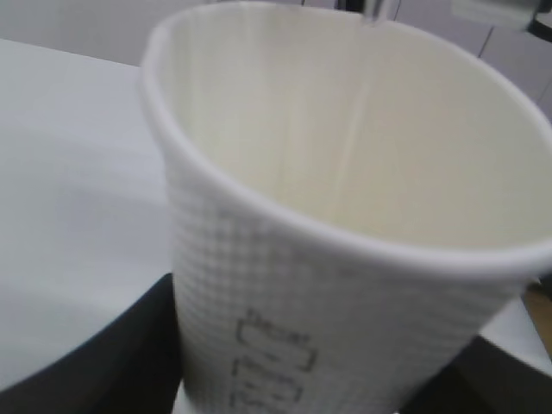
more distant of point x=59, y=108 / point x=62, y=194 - Point x=59, y=108.
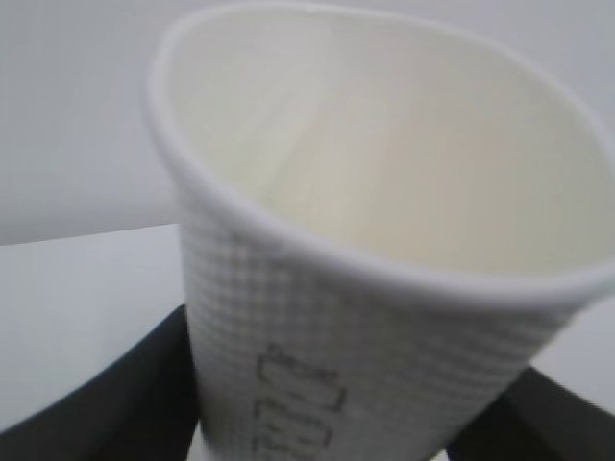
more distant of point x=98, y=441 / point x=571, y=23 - Point x=571, y=23.
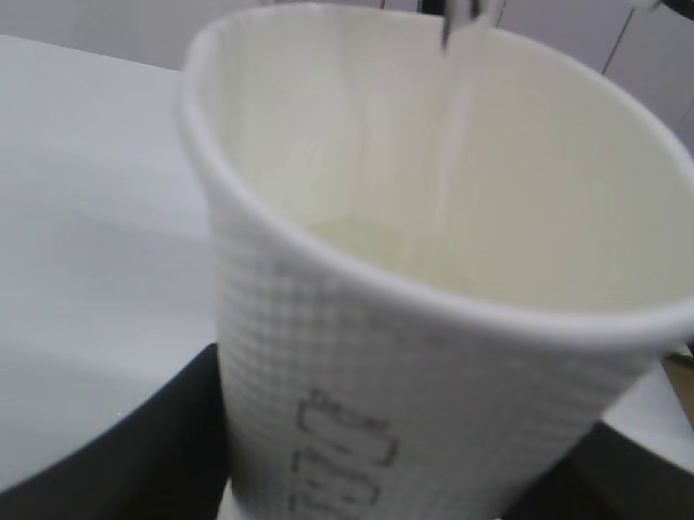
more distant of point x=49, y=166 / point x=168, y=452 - Point x=49, y=166.
